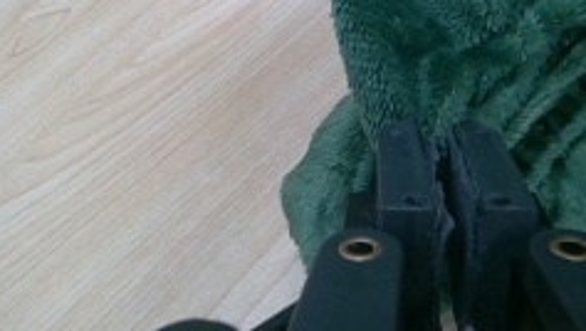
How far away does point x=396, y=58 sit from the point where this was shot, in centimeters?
10.4 cm
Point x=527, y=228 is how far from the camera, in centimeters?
7.2 cm
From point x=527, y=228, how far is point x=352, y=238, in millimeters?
25 mm
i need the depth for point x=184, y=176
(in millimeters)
207 mm
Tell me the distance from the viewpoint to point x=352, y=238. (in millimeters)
74 mm
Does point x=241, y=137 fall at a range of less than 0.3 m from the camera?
Yes
